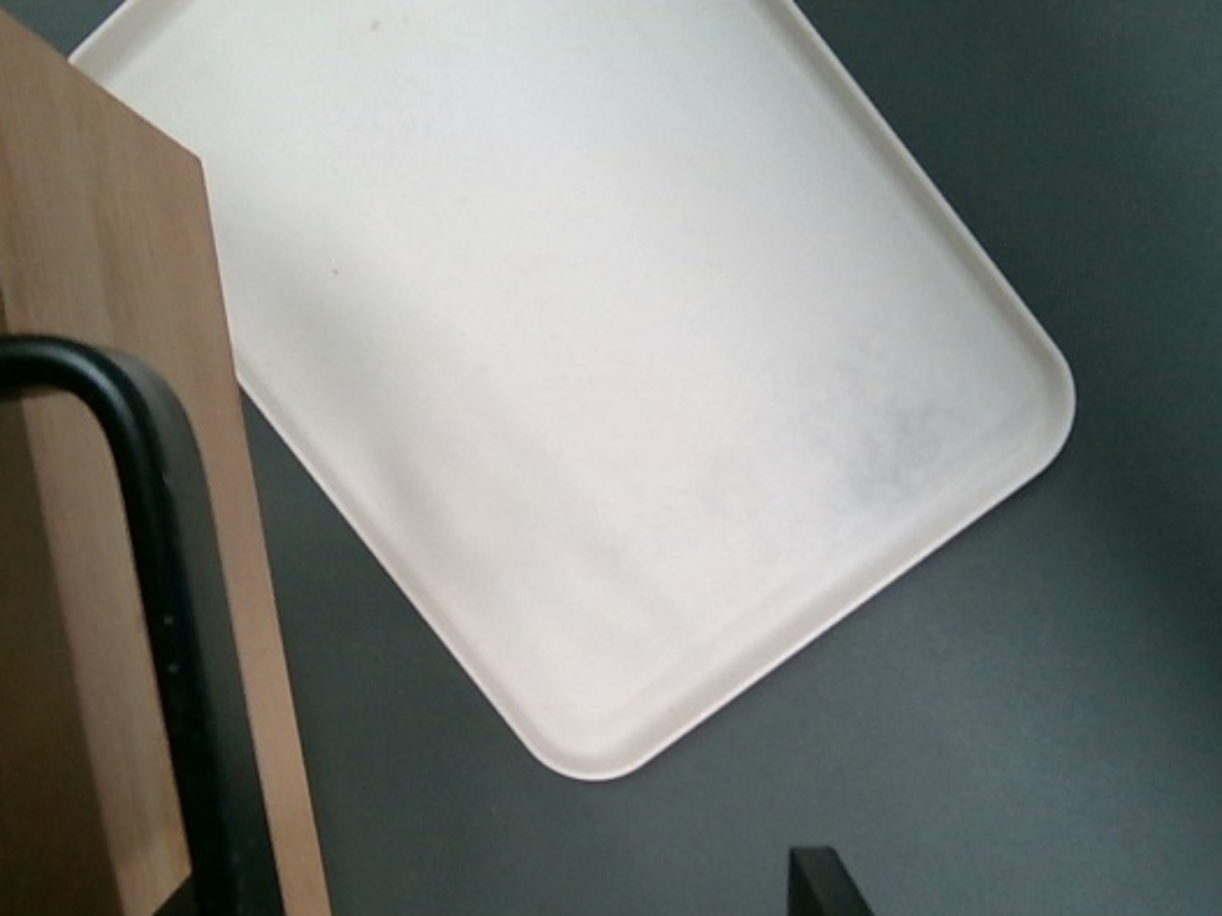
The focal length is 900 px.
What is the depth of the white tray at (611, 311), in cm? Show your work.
Physical size ≈ 27.0 cm
Edges: (298, 453), (826, 52)
Size in the image = √((826 − 298)² + (453 − 52)²) = 663 px
Depth = focal length × physical size ÷ size in the image = 900 × 27.0 ÷ 663 = 36.7 cm
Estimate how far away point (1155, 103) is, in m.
0.342
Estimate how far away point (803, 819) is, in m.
0.387
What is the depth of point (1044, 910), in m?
0.382
